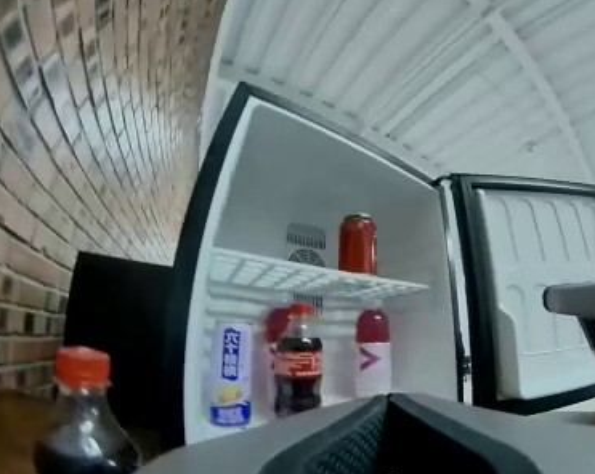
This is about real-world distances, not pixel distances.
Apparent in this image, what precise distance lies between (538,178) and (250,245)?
598 millimetres

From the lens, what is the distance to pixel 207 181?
0.827 feet

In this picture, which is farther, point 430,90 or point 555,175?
point 555,175

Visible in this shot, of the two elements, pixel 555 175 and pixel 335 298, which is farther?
pixel 555 175

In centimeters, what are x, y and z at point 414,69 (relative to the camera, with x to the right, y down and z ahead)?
(78.7, -133.0, 155.4)

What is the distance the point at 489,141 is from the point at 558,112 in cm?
75.3

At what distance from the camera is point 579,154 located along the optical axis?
1477 millimetres

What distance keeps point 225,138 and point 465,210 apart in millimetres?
388

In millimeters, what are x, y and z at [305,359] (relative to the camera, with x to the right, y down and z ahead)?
(3, 145, 271)

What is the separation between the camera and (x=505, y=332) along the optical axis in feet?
0.803

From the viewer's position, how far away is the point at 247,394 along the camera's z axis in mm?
269

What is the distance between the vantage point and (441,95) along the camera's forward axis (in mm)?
1672

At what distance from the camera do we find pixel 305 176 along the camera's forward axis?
43.7cm

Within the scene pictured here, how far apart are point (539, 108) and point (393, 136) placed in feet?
4.754

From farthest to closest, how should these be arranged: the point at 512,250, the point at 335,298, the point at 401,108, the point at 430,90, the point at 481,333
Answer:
the point at 401,108 → the point at 430,90 → the point at 335,298 → the point at 512,250 → the point at 481,333

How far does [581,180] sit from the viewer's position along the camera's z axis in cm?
178.7

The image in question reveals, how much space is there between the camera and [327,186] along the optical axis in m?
0.455

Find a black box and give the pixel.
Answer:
(121, 337)
